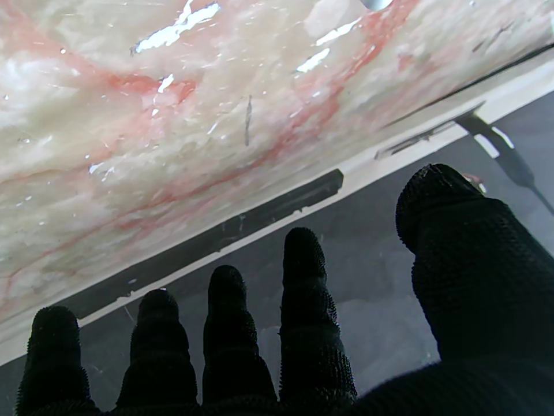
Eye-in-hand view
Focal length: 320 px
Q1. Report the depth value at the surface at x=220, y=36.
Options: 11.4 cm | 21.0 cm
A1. 21.0 cm

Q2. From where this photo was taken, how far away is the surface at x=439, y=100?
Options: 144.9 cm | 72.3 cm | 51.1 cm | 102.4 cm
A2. 72.3 cm

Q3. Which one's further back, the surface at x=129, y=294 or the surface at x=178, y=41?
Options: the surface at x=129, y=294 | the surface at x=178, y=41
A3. the surface at x=129, y=294

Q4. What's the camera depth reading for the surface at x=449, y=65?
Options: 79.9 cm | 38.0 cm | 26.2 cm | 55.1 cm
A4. 55.1 cm

